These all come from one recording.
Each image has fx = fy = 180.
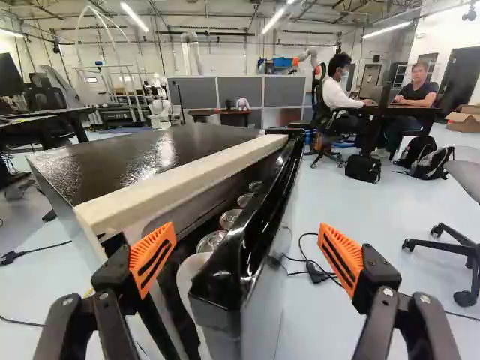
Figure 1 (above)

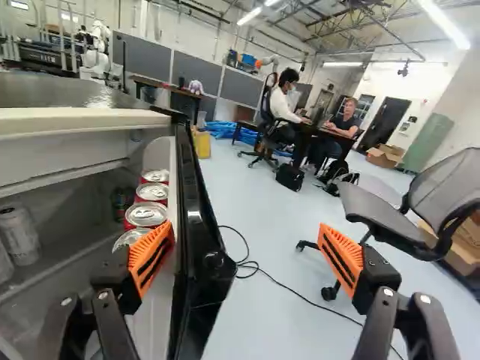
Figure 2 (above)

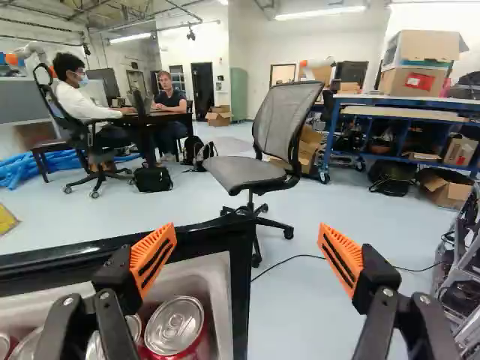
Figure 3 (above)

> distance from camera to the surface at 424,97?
1.57m
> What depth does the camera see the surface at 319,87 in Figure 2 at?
7.29m
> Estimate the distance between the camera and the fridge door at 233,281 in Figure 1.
0.12m
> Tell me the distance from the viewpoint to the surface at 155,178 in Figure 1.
0.22m
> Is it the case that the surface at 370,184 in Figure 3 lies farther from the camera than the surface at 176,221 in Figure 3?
yes
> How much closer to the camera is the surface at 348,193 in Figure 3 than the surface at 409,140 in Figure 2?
3.62m
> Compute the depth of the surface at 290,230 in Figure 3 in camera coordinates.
1.31m
